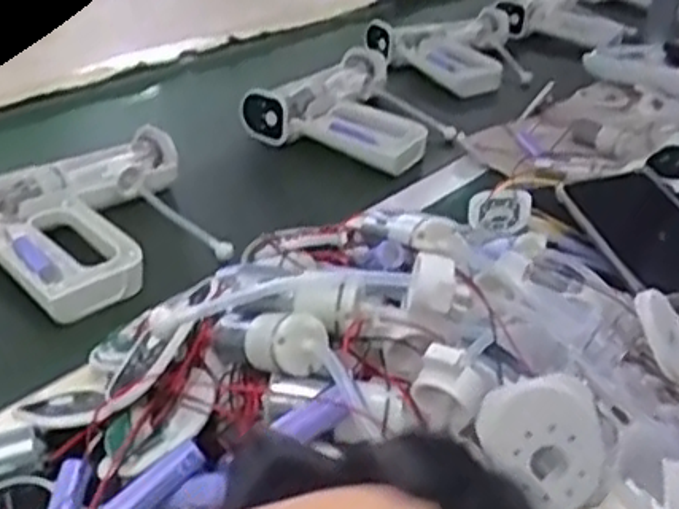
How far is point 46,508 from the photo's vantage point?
430 mm

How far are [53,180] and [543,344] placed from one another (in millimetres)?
463

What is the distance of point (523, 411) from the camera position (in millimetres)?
381

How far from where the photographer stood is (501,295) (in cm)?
43.4

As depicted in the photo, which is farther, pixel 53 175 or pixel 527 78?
pixel 527 78

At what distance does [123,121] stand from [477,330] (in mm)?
793

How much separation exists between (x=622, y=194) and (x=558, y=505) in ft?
1.350

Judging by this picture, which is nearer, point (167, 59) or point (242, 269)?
point (242, 269)

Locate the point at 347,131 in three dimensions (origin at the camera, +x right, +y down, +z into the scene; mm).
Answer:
(8, -120, 901)

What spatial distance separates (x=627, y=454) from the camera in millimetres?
434

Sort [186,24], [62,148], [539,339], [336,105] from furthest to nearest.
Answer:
[186,24], [62,148], [336,105], [539,339]

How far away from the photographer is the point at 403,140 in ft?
2.980

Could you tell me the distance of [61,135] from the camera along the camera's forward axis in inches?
43.25

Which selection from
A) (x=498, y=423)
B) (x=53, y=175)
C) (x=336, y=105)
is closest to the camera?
(x=498, y=423)

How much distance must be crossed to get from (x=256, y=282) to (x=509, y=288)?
0.391 ft

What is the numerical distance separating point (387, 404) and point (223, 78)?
84.2 centimetres

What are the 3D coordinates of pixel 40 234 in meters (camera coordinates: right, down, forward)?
(-0.220, -0.015, 0.680)

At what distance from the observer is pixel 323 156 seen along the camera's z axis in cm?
93.0

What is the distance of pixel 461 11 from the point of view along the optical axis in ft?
4.854

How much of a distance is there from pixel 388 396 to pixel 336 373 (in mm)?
29

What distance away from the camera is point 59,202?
716mm

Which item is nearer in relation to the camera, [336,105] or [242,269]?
[242,269]

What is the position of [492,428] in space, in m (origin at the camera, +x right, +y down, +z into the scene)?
(0.063, 0.072, 0.383)
